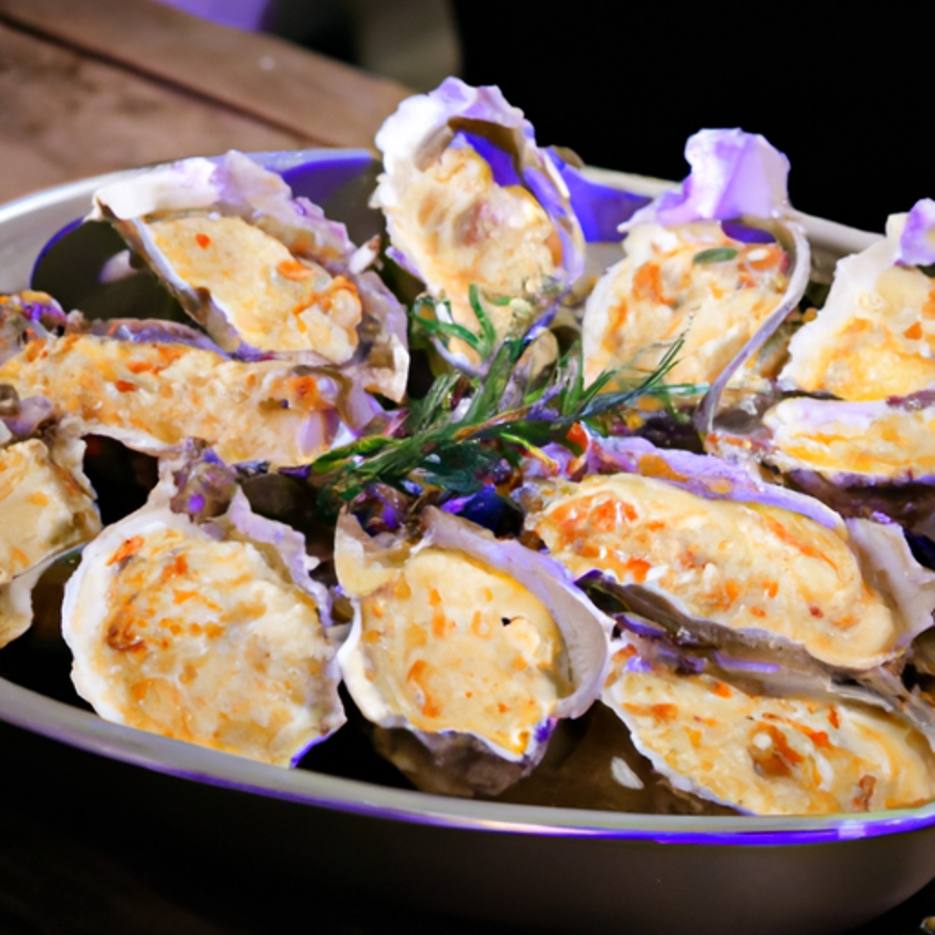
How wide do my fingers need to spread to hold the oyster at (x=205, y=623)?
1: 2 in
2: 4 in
1: 2 in
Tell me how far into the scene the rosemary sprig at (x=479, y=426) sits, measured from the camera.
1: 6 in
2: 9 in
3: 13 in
3: 13 in
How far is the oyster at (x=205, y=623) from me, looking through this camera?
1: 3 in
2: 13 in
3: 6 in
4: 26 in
2: 13 in
